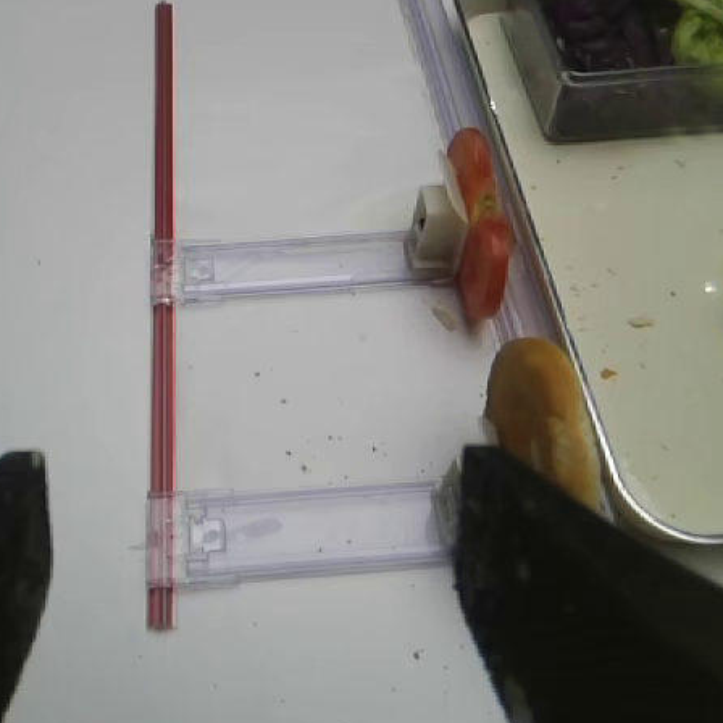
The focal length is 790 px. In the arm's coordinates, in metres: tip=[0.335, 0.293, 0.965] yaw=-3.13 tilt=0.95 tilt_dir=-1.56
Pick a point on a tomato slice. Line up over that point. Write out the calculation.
Tomato slice: at (481, 276)
Where the gripper would land: (249, 704)
Gap right in the image ~ 0.104 m
Gap up in the image ~ 0.164 m
Image right, in the arm's axes = (cos(yaw), sin(yaw)) = (cos(-3.13), sin(-3.13)) = (-1.000, -0.012)
Image up, in the arm's axes = (-sin(yaw), cos(yaw)) = (0.012, -1.000)
Move = gap right * image right + gap up * image up = 0.104 * (-1.000, -0.012) + 0.164 * (0.012, -1.000) = (-0.102, -0.165) m
Target = tip + move = (0.335, 0.293) + (-0.102, -0.165) = (0.233, 0.128) m
Distance to move = sqrt((-0.102)**2 + (-0.165)**2) = 0.194 m
Lined up already (within 0.02 m)? 0.194 >= 0.02, so no
